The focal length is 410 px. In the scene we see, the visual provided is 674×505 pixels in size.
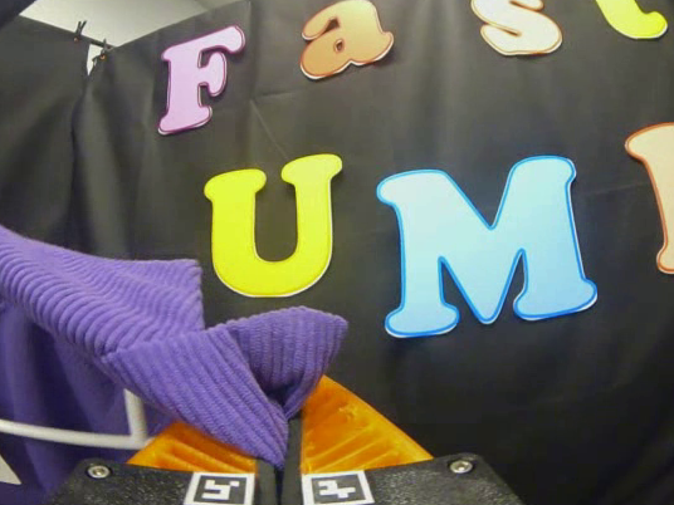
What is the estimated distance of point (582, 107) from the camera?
2.179 feet

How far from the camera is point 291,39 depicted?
91.1cm

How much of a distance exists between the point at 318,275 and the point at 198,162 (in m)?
0.462

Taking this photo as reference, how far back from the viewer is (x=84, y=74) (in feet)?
3.723

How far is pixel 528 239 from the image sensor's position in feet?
2.173

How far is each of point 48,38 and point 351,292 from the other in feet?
4.714

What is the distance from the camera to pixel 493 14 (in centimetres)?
74.3

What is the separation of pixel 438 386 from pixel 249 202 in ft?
1.917

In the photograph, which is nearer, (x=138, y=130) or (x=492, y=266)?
(x=492, y=266)

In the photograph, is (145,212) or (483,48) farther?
(145,212)

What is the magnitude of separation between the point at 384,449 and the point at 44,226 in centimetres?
123.1

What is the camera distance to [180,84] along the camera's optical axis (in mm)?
997

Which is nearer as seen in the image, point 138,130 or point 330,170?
point 330,170

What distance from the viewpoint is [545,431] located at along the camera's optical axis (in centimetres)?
59.1

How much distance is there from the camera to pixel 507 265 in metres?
0.664

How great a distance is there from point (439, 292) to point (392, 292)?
84 mm

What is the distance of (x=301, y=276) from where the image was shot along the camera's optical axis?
79.6cm

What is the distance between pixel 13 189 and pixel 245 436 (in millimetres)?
1233

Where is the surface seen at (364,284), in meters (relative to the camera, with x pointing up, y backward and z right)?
(-0.068, -0.739, 0.051)

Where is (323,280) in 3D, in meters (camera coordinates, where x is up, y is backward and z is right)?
(-0.063, -0.777, -0.024)

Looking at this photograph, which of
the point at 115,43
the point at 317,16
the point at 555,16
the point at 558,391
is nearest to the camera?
the point at 558,391

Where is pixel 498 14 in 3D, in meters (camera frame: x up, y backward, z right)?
(0.602, -0.739, 0.413)

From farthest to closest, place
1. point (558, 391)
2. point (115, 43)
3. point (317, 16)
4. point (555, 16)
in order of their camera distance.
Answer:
point (115, 43) → point (317, 16) → point (555, 16) → point (558, 391)
